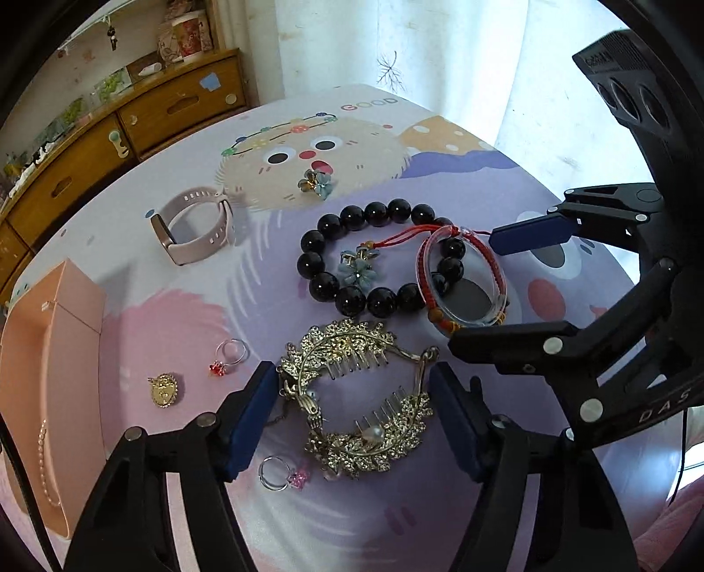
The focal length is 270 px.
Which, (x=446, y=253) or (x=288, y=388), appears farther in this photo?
(x=446, y=253)

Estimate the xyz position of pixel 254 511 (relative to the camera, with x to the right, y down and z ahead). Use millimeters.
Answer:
(-44, 98, 91)

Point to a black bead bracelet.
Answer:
(374,259)

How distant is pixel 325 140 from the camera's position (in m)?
0.227

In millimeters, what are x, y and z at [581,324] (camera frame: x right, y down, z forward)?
(158, 18, 134)

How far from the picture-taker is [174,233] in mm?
171

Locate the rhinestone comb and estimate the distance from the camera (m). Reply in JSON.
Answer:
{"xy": [361, 396], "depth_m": 0.119}

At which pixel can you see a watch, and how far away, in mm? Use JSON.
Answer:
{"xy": [193, 231], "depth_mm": 172}

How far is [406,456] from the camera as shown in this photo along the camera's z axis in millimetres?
105

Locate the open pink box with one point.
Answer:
(53, 352)

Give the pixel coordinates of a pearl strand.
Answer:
[44,457]

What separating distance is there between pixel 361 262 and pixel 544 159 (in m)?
0.220

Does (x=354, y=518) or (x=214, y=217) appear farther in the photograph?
(x=214, y=217)

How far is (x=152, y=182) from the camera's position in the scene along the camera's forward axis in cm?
21.3

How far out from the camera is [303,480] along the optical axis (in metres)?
0.100

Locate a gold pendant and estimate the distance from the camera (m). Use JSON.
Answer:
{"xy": [165, 390], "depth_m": 0.115}

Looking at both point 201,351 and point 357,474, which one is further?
point 201,351

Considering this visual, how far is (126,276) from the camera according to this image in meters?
0.154

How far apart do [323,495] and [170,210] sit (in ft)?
0.688

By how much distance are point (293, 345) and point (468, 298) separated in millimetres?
99

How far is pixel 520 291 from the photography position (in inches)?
5.76

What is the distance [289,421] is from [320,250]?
9.2 cm

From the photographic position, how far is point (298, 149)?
219 millimetres
